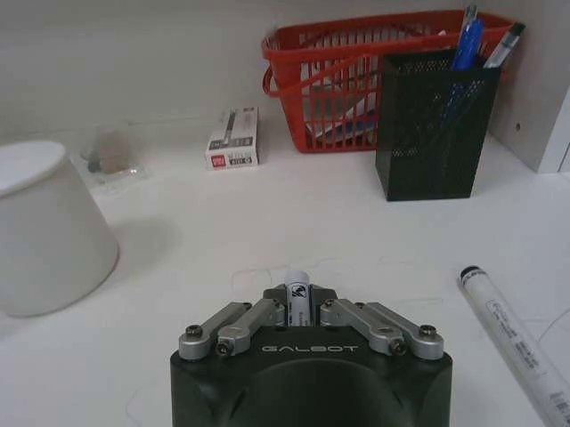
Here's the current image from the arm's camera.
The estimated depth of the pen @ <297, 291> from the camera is 200 millimetres.
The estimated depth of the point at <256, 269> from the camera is 258 millimetres.
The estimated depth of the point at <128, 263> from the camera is 279 millimetres.
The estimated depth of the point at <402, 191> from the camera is 303 millimetres.
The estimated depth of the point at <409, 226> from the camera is 280 millimetres.
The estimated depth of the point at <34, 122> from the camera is 565 millimetres.
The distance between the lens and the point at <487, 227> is 269 millimetres.
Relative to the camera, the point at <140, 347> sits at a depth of 213 millimetres.
